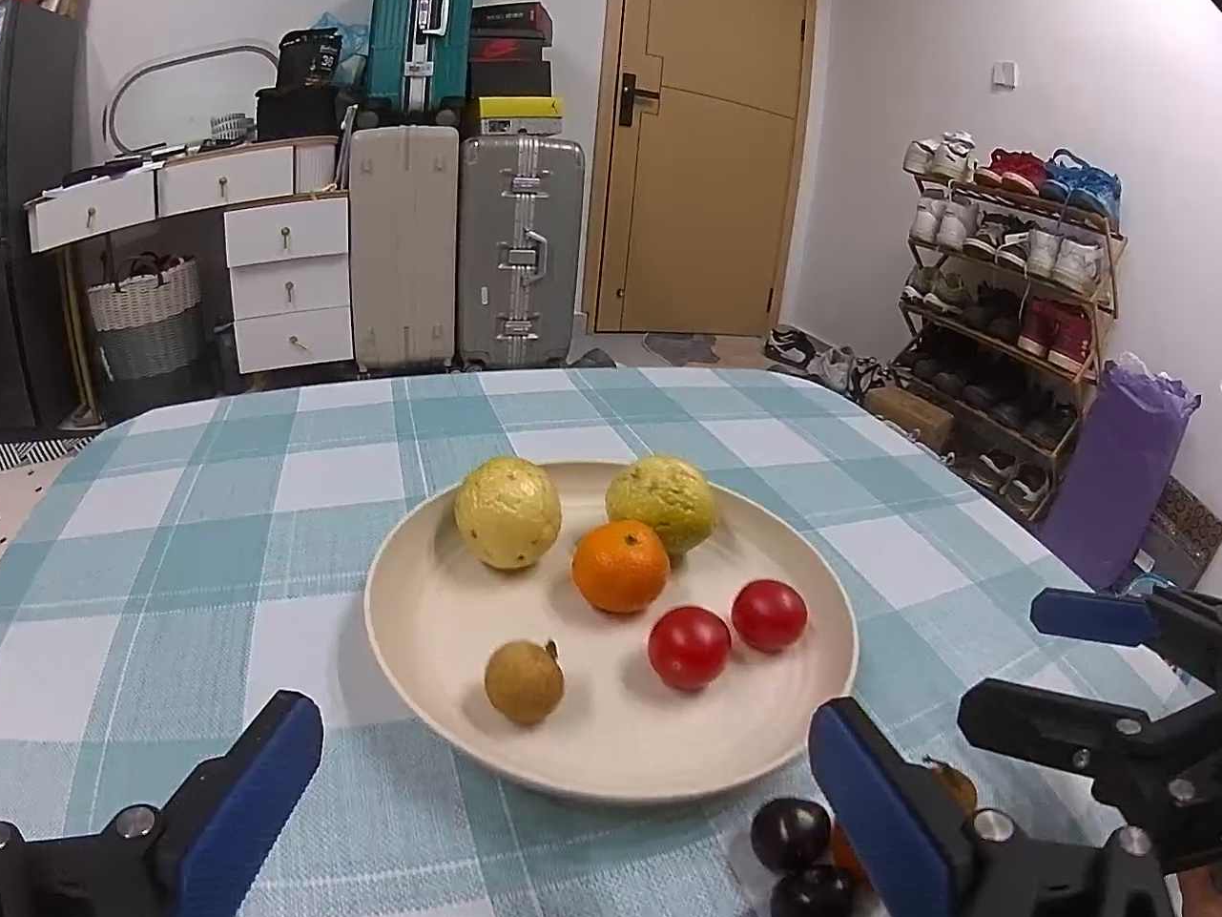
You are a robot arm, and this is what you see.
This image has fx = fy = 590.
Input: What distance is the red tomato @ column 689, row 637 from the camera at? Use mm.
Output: 241
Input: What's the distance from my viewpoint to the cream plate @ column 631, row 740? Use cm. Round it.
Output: 23
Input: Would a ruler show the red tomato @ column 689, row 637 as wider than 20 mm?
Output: yes
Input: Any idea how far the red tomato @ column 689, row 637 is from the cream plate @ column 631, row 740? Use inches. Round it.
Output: 2
